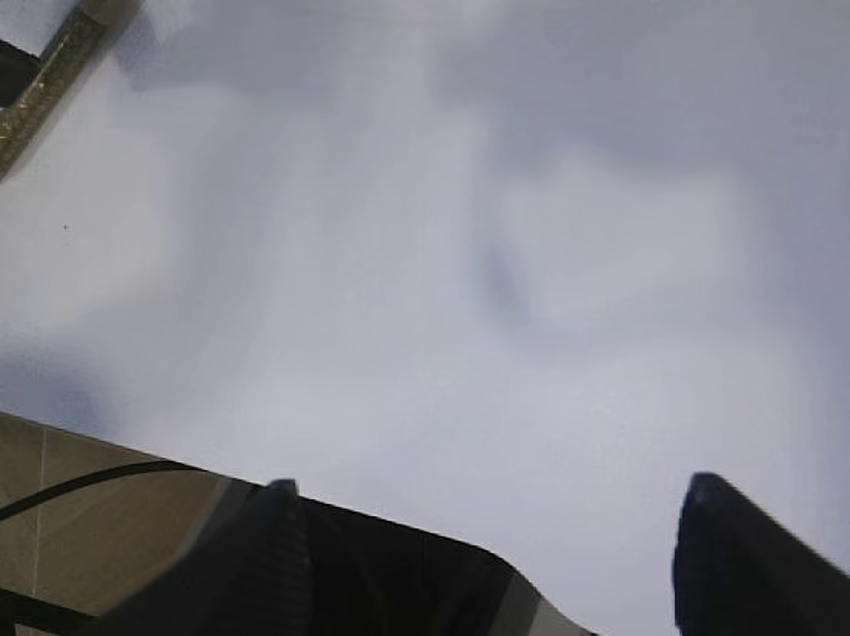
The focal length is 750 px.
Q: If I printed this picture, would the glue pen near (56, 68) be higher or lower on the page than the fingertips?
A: In the picture, the glue pen near (56, 68) appears higher than the fingertips.
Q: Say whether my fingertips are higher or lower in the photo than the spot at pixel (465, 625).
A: In the photo, the fingertips appear higher than the spot at pixel (465, 625).
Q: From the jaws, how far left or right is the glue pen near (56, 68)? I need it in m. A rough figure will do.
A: From here, 0.18 m left.
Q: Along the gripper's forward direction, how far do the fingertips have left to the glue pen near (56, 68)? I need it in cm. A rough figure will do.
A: 25 cm in the pointing direction.
